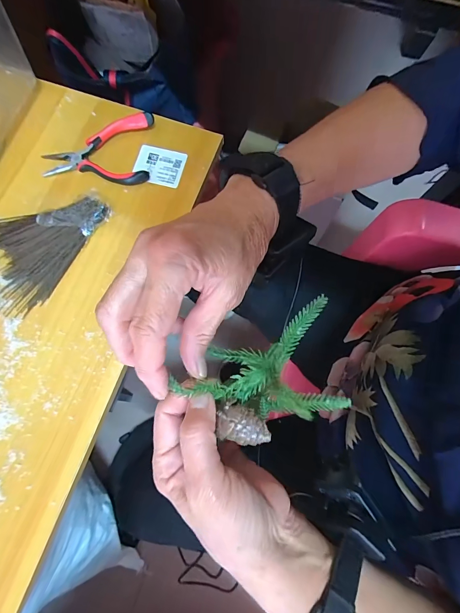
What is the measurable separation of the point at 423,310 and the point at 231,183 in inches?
8.15

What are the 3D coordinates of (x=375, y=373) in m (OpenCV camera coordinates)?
(0.129, 0.060, 0.271)

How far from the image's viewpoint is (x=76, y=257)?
34.3cm

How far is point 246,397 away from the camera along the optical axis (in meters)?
0.20

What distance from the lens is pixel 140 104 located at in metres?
0.57

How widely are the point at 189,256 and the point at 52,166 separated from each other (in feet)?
1.03

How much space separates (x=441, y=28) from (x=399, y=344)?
0.27 meters

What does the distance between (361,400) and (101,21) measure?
75.4 centimetres

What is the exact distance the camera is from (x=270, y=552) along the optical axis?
0.17 m

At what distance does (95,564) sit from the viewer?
2.076ft

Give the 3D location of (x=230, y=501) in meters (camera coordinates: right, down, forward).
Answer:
(0.000, 0.107, 0.167)

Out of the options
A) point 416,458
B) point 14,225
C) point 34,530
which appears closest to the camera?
point 416,458

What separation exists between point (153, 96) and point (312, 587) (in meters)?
0.69

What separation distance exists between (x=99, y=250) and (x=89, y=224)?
30 millimetres

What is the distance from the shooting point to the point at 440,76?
214 mm

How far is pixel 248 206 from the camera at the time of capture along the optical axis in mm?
190

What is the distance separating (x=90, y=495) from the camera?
620 millimetres

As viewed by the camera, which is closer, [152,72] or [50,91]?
[50,91]

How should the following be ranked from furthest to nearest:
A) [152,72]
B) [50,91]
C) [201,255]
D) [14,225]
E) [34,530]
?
[152,72], [50,91], [14,225], [34,530], [201,255]

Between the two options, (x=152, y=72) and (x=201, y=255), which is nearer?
(x=201, y=255)

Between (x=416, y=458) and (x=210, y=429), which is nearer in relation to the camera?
(x=210, y=429)

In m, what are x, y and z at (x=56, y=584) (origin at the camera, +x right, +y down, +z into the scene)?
(-0.319, 0.510, 0.558)

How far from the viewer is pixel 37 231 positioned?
1.116 ft
